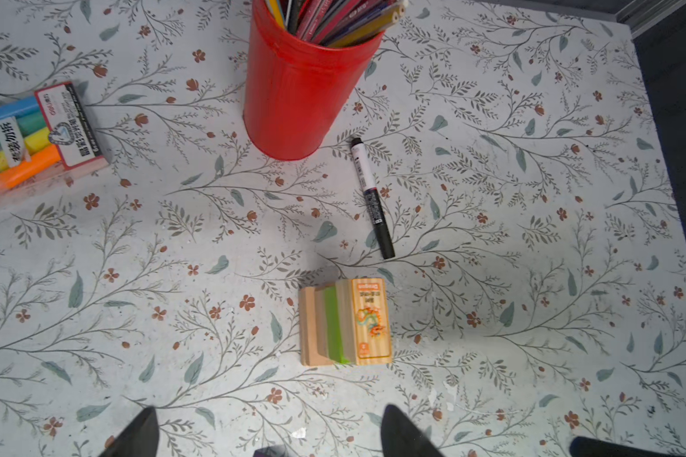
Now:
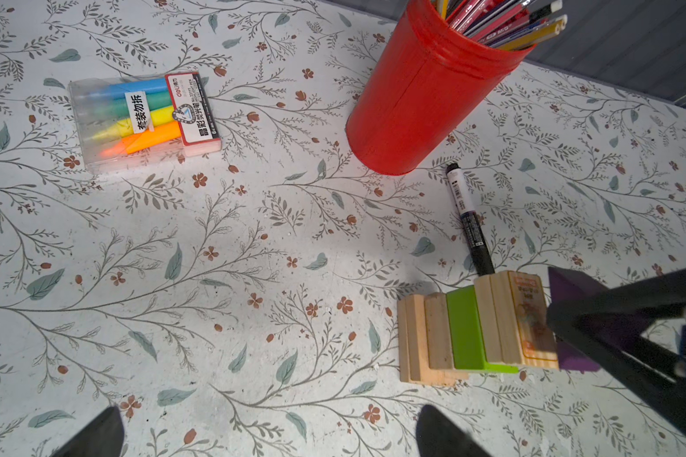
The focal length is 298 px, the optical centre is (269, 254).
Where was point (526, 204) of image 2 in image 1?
[435, 167]
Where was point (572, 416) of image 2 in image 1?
[460, 366]
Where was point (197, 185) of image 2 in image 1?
[89, 207]
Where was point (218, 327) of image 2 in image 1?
[125, 344]
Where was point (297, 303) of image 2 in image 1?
[200, 308]
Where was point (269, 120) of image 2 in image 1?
[159, 120]
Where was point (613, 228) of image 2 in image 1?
[522, 177]
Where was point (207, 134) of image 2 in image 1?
[89, 154]
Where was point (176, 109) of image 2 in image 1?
[51, 131]
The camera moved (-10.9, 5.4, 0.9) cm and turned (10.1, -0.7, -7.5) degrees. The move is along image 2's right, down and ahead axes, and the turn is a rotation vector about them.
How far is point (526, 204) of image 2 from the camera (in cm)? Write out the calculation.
Same point in image 1: (435, 167)
Lens distortion: small
With the camera's turn undone = (435, 167) rotated by (-10.1, 0.7, 7.5) degrees = (441, 243)
Parallax in x = 441 − 526 = -85 px
Pixels from centre = 441 − 269 = 172 px
Depth = (focal length × move right − pixels from centre × move ahead) ÷ parallax = (298 × (-10.9) − 172 × 0.9) ÷ (-85) = (-3248.2 − 154.8) ÷ (-85) = -3403 ÷ (-85) = 40.0 cm
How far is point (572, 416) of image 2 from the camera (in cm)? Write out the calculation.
Same point in image 1: (460, 366)
Lens distortion: small, but non-square pixels can throw off triangulation
Depth ≈ 31.0 cm
